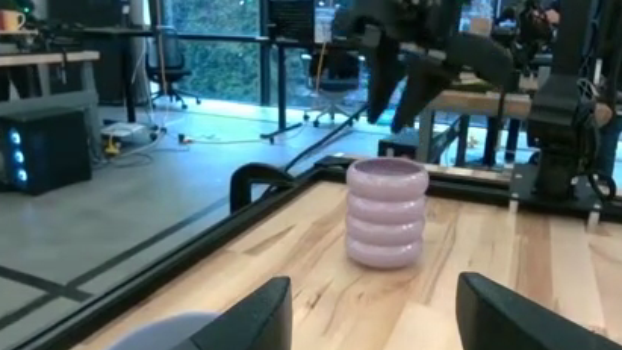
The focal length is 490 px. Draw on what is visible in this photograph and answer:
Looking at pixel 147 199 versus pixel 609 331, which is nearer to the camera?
pixel 609 331

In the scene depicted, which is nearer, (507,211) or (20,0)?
(507,211)

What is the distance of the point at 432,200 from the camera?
2.434 ft

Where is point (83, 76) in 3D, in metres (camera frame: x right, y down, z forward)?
(-1.536, -0.661, 3.419)

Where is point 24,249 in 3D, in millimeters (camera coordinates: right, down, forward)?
(-1352, 353, 2332)

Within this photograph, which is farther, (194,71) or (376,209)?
(194,71)

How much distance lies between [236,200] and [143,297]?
300 mm

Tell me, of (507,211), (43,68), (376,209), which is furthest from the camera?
(43,68)

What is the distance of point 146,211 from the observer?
2.823m

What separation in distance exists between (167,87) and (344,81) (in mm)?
1910

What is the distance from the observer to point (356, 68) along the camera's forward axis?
4.745 meters

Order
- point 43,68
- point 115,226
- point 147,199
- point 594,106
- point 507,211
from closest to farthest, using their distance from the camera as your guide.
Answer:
1. point 594,106
2. point 507,211
3. point 115,226
4. point 147,199
5. point 43,68

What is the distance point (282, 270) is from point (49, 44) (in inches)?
130.05

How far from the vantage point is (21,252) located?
2.313m

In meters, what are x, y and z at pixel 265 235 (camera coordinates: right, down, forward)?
(-0.056, 0.076, 0.606)

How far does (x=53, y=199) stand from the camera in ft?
9.785

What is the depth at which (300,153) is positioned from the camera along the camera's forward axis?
396.5 cm

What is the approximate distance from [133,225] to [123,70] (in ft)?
5.926

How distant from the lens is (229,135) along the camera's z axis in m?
4.518

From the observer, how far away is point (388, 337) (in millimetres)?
408

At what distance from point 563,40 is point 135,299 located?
1.960 ft

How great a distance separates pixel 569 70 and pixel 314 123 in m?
4.294

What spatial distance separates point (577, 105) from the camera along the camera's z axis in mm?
621
